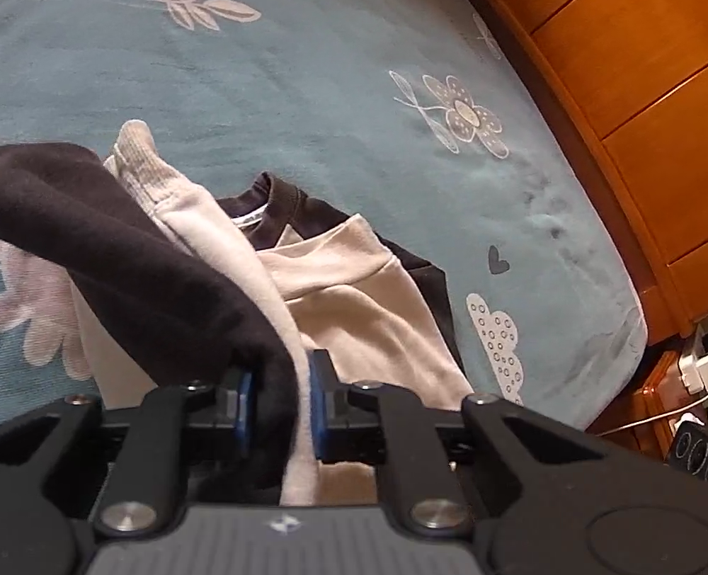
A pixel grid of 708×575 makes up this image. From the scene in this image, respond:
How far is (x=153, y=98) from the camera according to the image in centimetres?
36.6

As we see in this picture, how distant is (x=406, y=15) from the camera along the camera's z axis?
2.446ft

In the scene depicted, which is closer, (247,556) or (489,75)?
(247,556)

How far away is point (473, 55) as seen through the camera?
856 millimetres

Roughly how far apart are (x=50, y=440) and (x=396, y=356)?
32.2 cm

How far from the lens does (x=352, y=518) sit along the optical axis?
6.6cm

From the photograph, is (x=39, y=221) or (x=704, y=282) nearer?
(x=39, y=221)

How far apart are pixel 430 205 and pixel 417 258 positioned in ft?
0.309

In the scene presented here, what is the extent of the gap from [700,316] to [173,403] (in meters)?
0.983

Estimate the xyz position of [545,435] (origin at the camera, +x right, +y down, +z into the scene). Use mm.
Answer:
(37, 29, 95)

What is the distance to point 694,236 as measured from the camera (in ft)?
2.645

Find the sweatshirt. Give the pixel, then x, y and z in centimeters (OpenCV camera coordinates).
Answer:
(347, 283), at (-0.5, -0.3, 37.7)

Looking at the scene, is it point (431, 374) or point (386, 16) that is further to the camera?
point (386, 16)

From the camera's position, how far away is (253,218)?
370 mm

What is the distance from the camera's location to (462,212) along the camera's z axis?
0.580 m

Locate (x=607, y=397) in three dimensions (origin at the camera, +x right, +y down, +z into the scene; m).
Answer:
(0.349, 0.155, 0.660)

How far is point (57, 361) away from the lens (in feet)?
0.819

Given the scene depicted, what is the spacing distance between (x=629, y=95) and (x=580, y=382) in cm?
56.3
